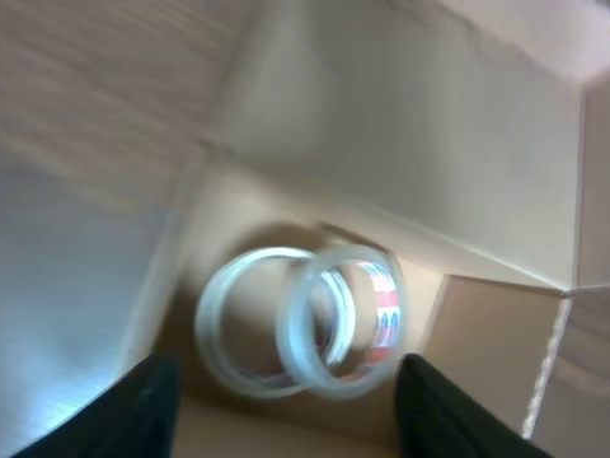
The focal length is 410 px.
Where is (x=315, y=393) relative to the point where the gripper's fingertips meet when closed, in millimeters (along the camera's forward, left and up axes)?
(190, -13, -80)

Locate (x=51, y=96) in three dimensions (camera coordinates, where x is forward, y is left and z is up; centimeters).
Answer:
(24.2, 15.4, 8.1)

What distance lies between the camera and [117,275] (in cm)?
25.1

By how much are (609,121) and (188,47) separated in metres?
0.254

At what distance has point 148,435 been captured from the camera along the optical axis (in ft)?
0.255

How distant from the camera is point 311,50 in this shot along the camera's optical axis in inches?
7.58

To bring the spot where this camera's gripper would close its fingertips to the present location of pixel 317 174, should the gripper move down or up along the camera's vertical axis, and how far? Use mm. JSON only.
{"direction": "up", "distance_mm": 58}

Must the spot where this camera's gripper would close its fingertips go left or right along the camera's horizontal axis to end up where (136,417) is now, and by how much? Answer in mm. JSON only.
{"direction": "left", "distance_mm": 23}

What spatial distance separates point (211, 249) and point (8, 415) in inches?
6.10

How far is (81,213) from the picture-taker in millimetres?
246

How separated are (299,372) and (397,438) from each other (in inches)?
4.46

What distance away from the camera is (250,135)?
176mm

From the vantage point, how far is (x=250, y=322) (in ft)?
0.896

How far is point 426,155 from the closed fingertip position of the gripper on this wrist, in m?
0.145

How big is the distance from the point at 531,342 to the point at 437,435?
0.182 meters

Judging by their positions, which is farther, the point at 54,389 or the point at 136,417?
the point at 54,389

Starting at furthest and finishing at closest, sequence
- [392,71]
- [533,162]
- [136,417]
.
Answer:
[533,162] → [392,71] → [136,417]

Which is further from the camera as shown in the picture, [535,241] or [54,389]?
[54,389]

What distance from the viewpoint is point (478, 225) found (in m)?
0.208

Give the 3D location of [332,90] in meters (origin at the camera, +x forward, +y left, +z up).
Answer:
(0.193, -0.012, 0.064)

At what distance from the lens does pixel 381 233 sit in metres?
0.244

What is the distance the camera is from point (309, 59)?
0.627ft

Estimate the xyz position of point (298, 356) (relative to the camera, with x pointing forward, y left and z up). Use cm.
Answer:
(23.9, 0.4, -7.4)

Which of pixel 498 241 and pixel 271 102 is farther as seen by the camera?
pixel 498 241

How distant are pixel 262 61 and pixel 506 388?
0.210 meters

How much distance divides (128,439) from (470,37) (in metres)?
0.246

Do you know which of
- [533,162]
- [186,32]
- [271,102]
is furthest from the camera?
[186,32]
